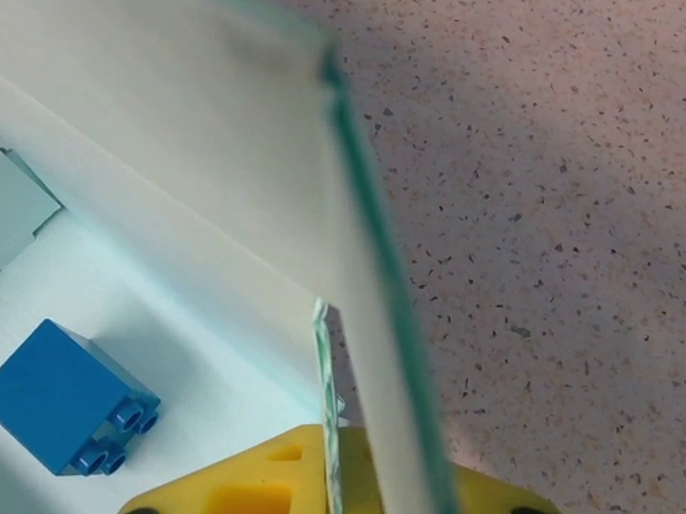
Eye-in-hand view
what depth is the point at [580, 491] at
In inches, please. 7.0
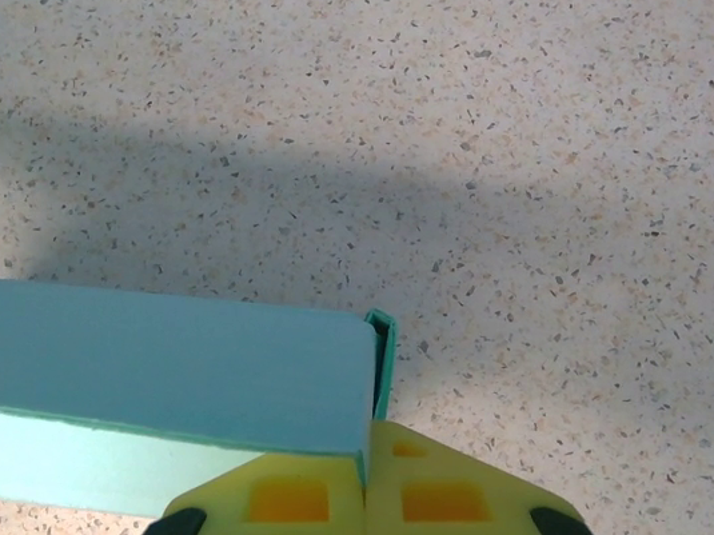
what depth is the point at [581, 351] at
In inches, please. 7.8
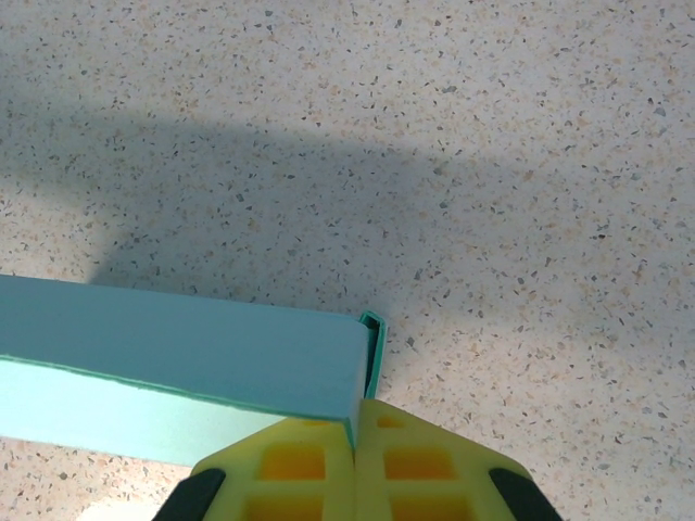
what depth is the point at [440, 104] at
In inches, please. 8.5
